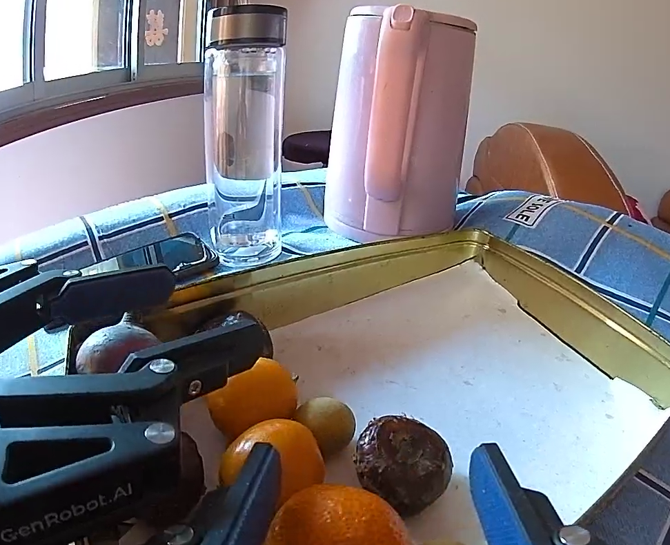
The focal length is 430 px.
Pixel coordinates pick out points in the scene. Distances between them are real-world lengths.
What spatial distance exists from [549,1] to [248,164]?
2388 mm

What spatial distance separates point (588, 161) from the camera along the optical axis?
1122mm

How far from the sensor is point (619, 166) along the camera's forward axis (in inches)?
80.50

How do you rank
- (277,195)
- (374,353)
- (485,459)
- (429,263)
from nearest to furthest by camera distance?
(485,459), (374,353), (429,263), (277,195)

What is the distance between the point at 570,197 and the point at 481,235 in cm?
95.2

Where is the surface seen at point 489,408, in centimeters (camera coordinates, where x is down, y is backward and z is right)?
(6.9, -20.2, 8.0)

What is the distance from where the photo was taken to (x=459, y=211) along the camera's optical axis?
46.7 centimetres

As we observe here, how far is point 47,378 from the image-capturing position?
89mm

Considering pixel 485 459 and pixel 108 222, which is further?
pixel 108 222

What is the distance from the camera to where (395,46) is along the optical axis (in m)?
0.270

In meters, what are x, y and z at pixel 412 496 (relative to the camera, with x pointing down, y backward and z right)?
(0.080, -0.136, 0.027)

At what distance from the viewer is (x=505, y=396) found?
0.688 feet

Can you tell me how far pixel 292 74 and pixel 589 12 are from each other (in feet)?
5.734

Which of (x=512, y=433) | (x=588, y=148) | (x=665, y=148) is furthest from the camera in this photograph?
(x=665, y=148)

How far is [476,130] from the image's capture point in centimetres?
222.8

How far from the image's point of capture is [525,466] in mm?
166

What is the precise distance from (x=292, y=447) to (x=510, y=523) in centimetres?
9.0

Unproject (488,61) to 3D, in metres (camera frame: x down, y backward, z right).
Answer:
(-1.203, -2.041, 0.807)

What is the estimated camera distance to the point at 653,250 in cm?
31.1

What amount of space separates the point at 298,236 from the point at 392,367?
21.1cm

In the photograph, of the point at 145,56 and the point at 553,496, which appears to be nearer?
the point at 553,496

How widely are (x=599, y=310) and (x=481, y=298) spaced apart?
8.7 cm

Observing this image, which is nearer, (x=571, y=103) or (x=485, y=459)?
(x=485, y=459)
